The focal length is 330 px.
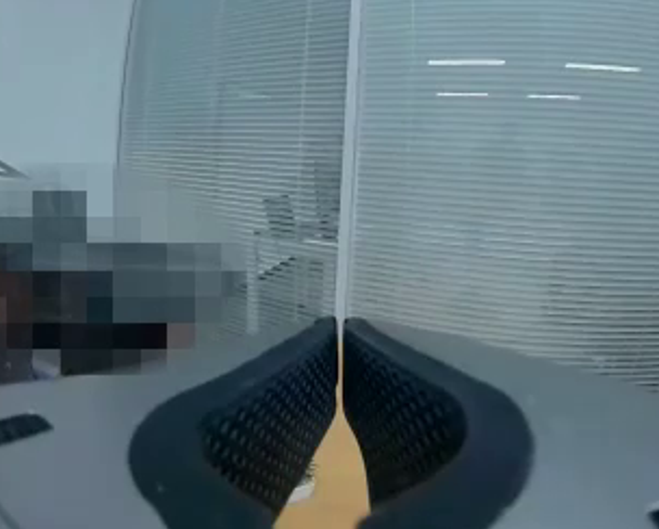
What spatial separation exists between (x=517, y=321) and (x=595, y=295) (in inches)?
9.81

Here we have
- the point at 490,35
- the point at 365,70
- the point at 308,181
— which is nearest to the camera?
the point at 490,35

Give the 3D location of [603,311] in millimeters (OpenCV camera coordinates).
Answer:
(817, 198, 859)

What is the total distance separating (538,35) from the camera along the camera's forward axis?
678 millimetres

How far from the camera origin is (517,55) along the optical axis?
72.1 cm

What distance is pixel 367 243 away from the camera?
1073 millimetres

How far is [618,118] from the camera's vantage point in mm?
676

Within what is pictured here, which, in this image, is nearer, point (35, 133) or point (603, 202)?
point (603, 202)

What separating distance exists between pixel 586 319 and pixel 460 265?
1.424 ft

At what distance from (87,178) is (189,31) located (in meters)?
0.948

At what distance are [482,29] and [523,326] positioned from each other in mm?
917

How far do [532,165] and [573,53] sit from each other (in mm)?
359

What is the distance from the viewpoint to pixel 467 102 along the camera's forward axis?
0.821m

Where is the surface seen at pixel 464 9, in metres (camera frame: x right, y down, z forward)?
(0.419, -0.728, 0.723)

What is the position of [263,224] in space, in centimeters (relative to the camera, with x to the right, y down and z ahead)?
(-24.3, -14.0, 119.5)

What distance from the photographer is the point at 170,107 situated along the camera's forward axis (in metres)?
1.215

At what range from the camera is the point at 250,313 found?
133.8 centimetres

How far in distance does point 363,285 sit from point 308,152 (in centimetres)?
48.0

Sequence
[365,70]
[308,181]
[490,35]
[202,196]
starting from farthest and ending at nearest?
[202,196] → [308,181] → [365,70] → [490,35]

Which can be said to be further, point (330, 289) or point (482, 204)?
point (330, 289)

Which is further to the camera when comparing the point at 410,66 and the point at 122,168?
the point at 122,168

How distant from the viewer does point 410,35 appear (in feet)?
2.646

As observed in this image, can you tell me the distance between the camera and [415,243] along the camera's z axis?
1014 millimetres
